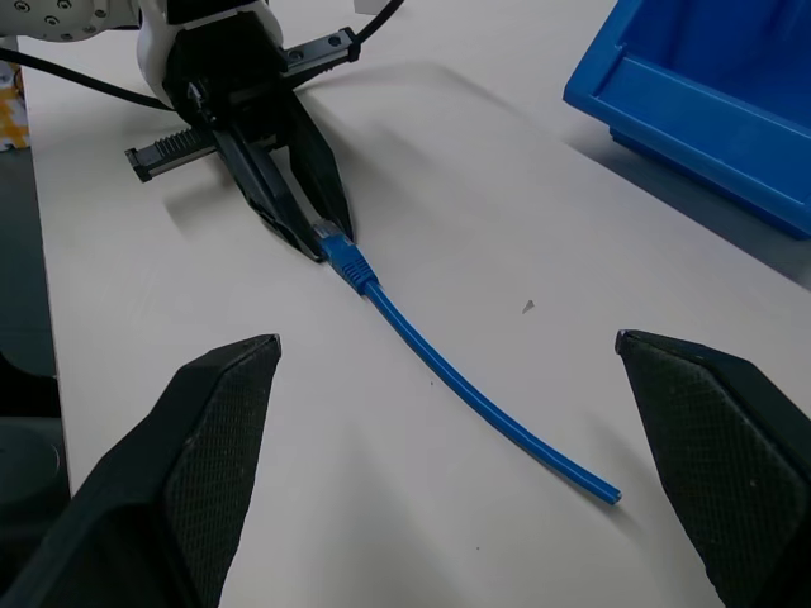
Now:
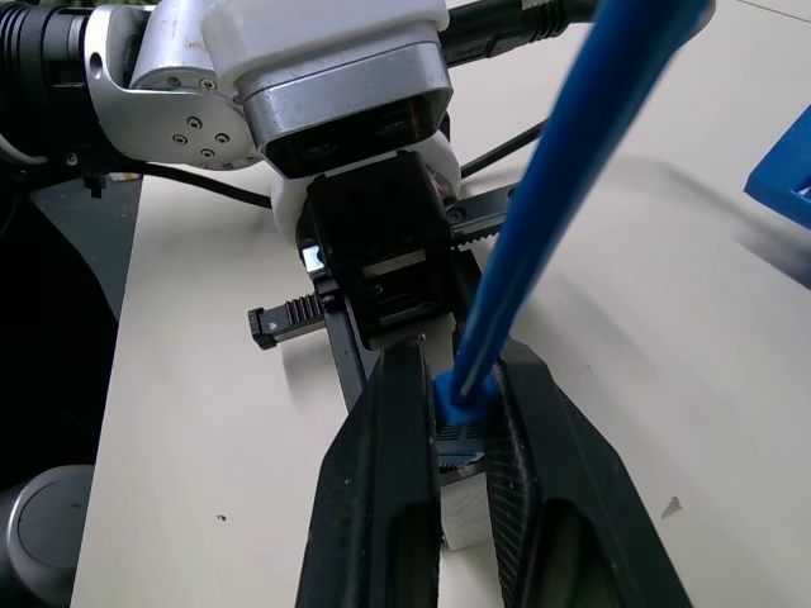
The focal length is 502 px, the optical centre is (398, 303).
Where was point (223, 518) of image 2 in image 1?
hidden
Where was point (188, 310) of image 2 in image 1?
[116, 238]
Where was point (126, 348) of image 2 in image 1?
[60, 275]
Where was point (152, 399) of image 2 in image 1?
[100, 310]
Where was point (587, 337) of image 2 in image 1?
[461, 218]
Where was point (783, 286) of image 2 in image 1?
[592, 173]
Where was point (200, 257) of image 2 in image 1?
[118, 194]
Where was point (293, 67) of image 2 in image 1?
out of view
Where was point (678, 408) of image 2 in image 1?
[528, 255]
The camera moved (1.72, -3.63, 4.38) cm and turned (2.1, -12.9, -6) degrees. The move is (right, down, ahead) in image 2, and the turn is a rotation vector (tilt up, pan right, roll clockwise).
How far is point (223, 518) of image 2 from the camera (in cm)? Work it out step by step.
In image 1: hidden, so can't triangulate
Depth ≈ 15.4 cm
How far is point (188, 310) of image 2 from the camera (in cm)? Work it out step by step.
In image 1: (116, 238)
Lens distortion: small
Corrected for the turn = (116, 238) rotated by (-2.1, 12.9, 6) degrees = (257, 241)
Shift in x = 257 - 188 = 69 px
Pixels from centre = 257 - 398 = -141 px
Depth = (focal length · move right - pixels from centre · move ahead) / shift = (502 · 1.72 - (-141) · 4.38) / 69 = (863.44 - (-617.58)) / 69 = 1481.02 / 69 = 21.5 cm
